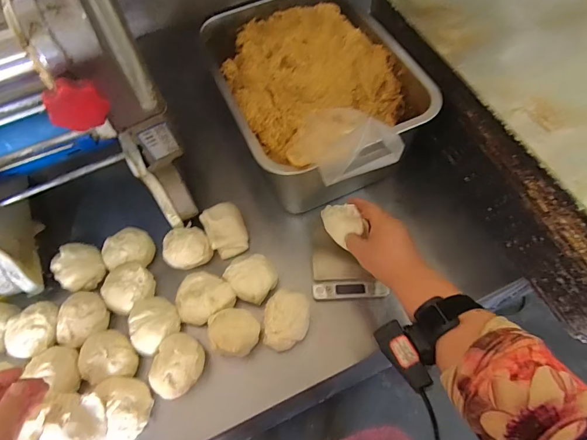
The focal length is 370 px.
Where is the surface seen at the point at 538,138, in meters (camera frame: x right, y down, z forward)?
(0.304, -0.100, 0.462)

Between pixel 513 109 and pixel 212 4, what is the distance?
0.698m

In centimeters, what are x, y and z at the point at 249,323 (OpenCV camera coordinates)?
(-5.4, 12.9, 46.6)

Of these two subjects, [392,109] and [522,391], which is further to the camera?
[392,109]

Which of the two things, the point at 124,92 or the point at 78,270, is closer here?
the point at 124,92

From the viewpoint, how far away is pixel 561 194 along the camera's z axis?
399mm

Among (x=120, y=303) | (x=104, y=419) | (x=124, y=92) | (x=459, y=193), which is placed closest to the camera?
(x=124, y=92)

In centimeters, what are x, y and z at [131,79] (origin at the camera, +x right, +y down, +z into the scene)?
(-15.2, -13.2, 35.1)

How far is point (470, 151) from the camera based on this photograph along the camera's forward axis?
0.530 m

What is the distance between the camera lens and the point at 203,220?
0.572 meters

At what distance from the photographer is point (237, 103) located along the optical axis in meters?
0.510

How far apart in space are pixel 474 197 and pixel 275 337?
1.146 feet

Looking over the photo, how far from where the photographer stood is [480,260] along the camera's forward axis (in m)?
0.576

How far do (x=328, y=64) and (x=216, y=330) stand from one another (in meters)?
0.406

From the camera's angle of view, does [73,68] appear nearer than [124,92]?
Yes

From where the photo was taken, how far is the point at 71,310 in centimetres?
49.9

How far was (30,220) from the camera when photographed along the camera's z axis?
1.899ft

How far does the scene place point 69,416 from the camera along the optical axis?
41.6cm

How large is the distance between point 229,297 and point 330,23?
0.436 meters

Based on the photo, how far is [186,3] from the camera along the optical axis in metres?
0.833

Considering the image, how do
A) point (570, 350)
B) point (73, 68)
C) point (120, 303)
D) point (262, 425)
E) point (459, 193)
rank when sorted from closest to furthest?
point (73, 68) → point (120, 303) → point (459, 193) → point (262, 425) → point (570, 350)

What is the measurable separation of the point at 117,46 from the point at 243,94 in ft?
0.648

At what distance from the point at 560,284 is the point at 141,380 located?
20.81 inches
